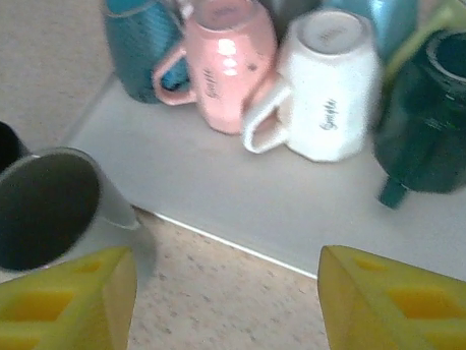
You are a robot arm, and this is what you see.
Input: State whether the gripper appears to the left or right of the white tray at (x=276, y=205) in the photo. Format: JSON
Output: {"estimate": "left"}
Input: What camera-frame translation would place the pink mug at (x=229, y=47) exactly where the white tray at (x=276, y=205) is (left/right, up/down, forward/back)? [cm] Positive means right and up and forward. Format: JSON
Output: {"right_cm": 3.9, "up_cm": -12.4, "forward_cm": 3.0}
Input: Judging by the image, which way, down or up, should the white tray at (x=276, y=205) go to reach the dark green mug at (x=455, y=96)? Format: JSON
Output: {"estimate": "up"}
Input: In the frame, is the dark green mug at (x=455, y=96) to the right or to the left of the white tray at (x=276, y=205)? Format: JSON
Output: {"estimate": "right"}
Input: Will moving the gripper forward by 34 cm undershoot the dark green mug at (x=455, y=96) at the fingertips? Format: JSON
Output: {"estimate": false}
